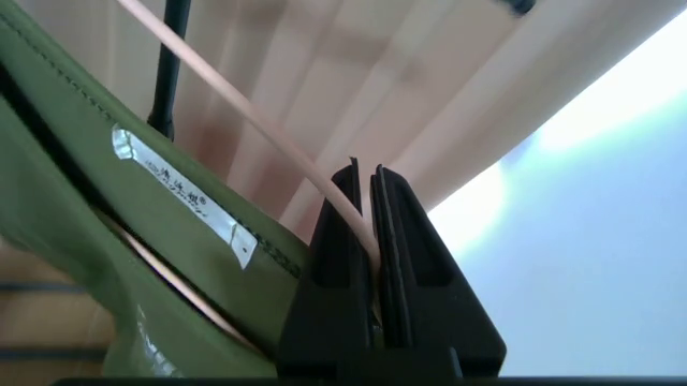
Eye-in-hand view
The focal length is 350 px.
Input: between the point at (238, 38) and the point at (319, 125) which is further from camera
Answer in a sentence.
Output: The point at (319, 125) lies farther out.
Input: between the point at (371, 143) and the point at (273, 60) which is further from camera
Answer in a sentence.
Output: The point at (371, 143) lies farther out.
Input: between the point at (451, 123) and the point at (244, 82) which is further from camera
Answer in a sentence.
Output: The point at (451, 123) lies farther out.
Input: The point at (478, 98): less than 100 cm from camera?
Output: Yes
